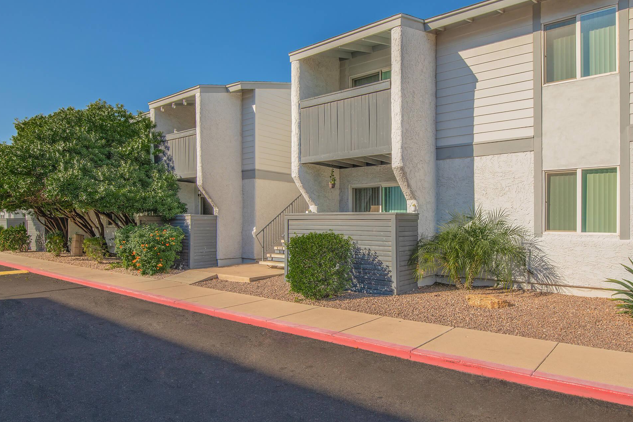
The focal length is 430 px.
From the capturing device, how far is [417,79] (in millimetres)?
10504

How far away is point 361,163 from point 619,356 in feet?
27.2

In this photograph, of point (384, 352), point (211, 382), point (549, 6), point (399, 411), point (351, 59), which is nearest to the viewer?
point (399, 411)

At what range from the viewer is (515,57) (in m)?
9.94

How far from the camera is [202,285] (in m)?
11.7

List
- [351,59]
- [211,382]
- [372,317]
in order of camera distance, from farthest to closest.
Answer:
[351,59] → [372,317] → [211,382]

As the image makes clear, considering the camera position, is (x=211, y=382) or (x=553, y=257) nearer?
(x=211, y=382)

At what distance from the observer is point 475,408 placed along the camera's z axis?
431cm

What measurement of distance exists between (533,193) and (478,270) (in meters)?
2.14

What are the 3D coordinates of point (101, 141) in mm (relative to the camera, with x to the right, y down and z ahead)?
(-7624, -2442, 15833)

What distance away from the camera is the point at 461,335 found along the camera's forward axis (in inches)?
261

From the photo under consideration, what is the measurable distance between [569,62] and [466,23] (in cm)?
263

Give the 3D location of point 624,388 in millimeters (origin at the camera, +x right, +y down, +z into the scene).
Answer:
(3347, 1929, 4544)

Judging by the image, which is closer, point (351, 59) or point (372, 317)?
point (372, 317)

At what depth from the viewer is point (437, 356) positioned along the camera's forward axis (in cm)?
571

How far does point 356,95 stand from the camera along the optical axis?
11.0m

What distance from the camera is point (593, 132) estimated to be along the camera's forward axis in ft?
29.2

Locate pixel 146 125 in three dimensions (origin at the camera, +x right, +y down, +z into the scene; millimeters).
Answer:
(-6380, -3214, 16734)

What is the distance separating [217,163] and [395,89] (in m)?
7.24

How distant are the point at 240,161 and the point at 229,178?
78 cm

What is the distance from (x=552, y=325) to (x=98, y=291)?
10363 mm

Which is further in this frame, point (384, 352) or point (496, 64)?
point (496, 64)

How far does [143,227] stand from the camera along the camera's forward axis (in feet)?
47.0
